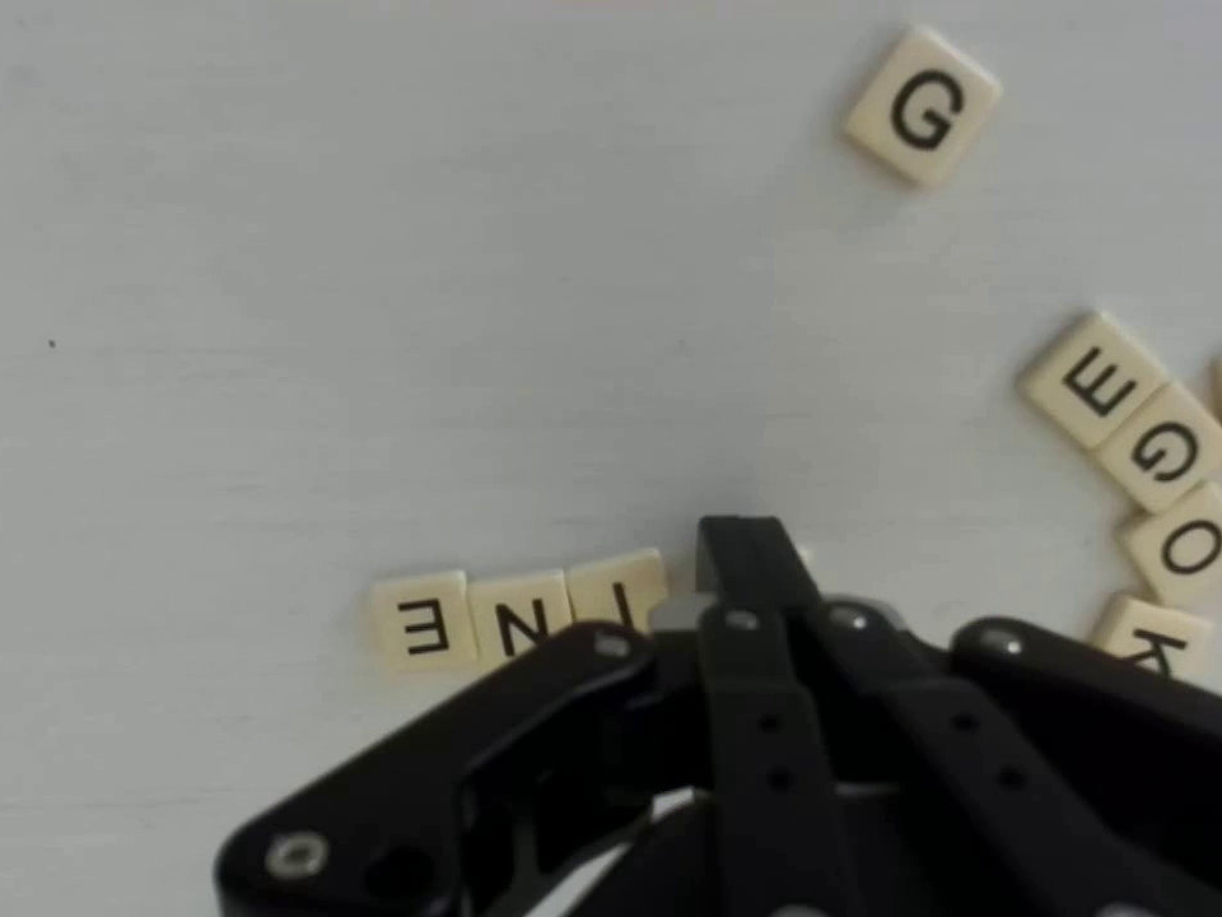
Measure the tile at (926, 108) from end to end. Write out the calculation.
Real size ≈ 1.9 cm
Edge pixels: (877, 74), (972, 141)
Apparent size = √((972 - 877)² + (141 - 74)²) = 116 px
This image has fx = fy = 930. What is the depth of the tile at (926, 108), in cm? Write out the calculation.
Distance = focal length · real size / apparent size = 930 · 1.9 / 116 = 15.2 cm
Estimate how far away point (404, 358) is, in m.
0.17
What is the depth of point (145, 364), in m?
0.17
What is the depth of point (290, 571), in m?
0.18
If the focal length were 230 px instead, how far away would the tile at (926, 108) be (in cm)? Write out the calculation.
Distance = focal length · real size / apparent size = 230 · 1.9 / 116 = 3.8 cm
